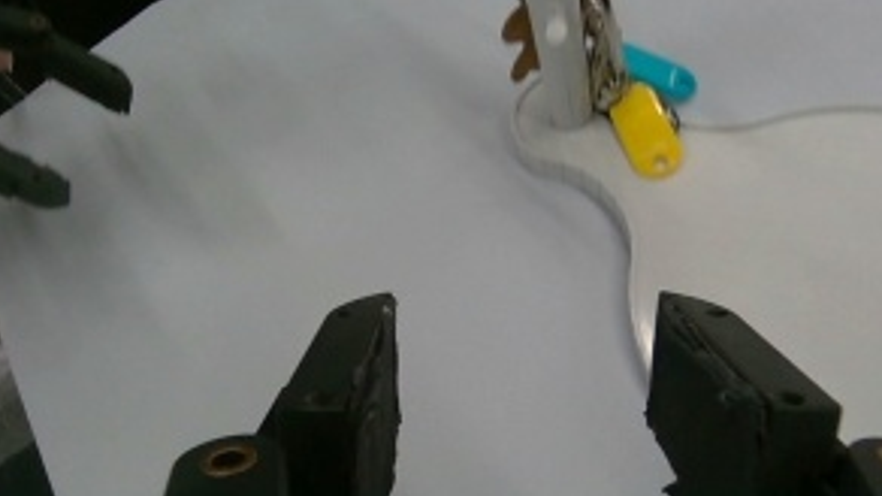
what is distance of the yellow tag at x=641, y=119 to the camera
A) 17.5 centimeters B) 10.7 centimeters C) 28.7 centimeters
C) 28.7 centimeters
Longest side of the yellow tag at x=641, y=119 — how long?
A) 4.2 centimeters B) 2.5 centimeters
A) 4.2 centimeters
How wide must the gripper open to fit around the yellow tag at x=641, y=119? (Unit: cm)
2.4 centimeters
